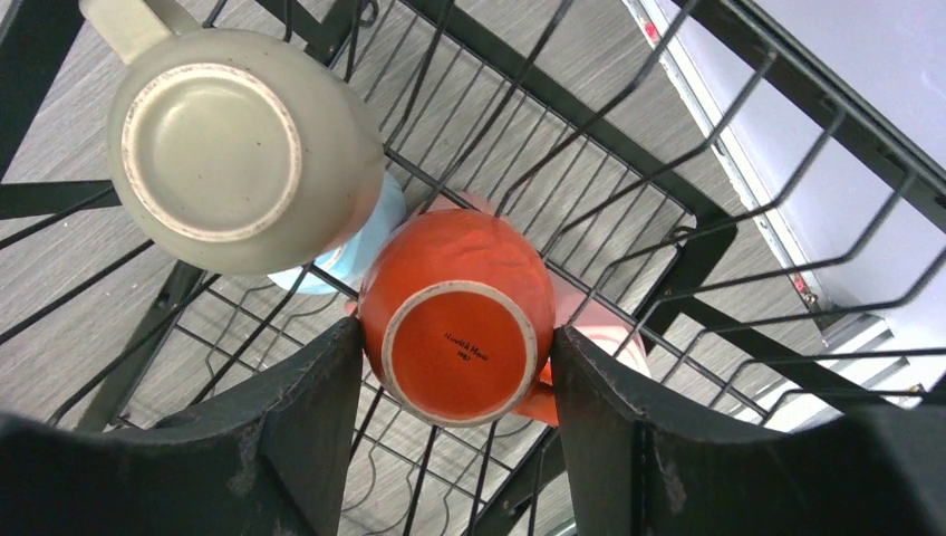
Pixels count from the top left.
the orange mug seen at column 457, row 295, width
2.1 inches.
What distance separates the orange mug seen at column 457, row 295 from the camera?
4.8 inches.
